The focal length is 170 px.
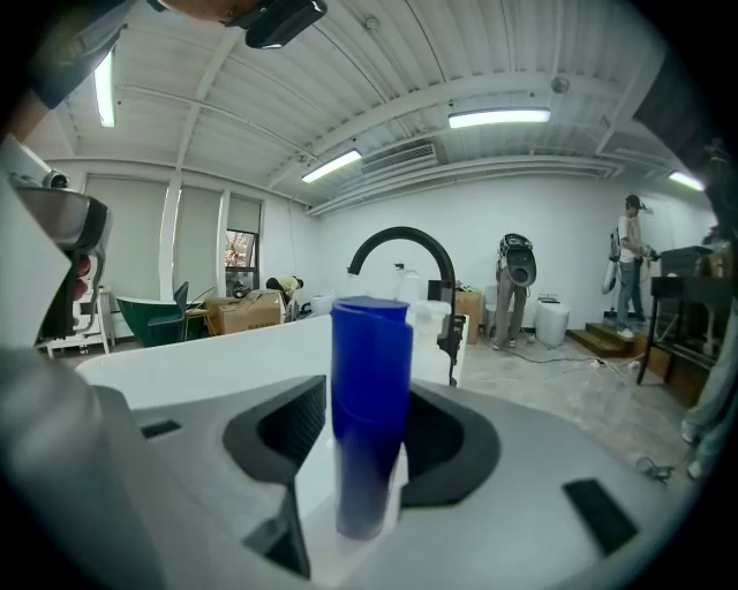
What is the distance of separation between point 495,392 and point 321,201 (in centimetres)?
450.5

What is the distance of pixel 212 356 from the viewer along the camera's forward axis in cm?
51.7

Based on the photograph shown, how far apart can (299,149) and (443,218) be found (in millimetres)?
2442

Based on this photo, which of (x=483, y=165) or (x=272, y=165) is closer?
(x=483, y=165)

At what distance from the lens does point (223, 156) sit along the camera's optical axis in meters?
1.839

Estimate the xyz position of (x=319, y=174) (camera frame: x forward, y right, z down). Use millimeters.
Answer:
(2407, -646, -1894)

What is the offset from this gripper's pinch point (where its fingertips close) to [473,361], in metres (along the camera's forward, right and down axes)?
(1.513, 1.221, 0.676)

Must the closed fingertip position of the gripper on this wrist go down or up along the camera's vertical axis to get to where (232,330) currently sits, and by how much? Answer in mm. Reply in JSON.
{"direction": "down", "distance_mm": 373}

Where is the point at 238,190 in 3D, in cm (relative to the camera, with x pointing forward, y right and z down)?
(257.8, -229.8, -193.8)

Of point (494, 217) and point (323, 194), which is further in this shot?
point (323, 194)

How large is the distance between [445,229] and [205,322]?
4043 mm

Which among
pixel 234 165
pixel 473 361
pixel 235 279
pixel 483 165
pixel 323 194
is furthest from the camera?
pixel 323 194

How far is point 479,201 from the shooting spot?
89.16 inches

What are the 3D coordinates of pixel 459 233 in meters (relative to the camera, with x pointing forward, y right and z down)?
(2.505, 1.590, -0.978)

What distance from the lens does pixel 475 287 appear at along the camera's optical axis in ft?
8.014

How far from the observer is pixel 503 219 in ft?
6.882

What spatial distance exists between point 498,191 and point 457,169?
774mm

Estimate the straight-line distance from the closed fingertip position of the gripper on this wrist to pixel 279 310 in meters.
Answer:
2.310

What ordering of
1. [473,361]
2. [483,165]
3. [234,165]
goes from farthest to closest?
[234,165] > [483,165] > [473,361]

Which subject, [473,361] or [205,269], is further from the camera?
[205,269]

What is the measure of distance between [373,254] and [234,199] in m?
2.937

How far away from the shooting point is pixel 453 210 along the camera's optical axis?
2.510 m

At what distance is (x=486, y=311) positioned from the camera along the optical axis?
6.791ft

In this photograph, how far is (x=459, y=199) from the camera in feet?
7.990

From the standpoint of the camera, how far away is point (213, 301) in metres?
1.958

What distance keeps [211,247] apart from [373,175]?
3056 millimetres

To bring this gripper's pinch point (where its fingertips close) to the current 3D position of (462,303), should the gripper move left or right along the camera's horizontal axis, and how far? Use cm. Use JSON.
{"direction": "right", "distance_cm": 121.8}
